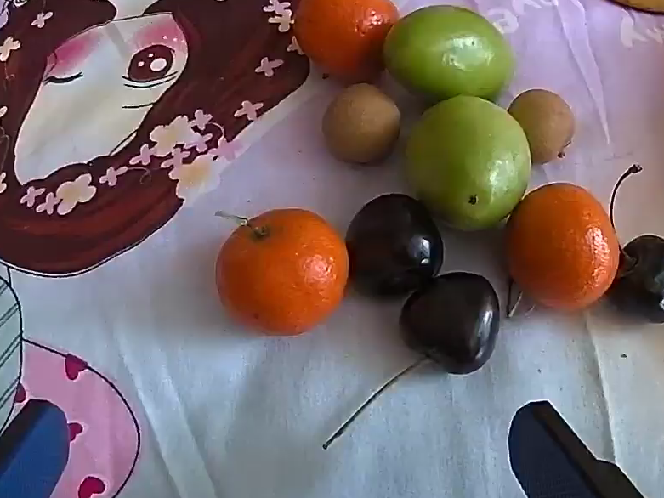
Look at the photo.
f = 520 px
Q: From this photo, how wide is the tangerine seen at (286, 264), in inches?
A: 1.4 inches
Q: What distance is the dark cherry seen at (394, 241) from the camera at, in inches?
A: 5.7 inches
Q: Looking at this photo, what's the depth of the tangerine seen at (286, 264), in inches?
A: 5.3 inches
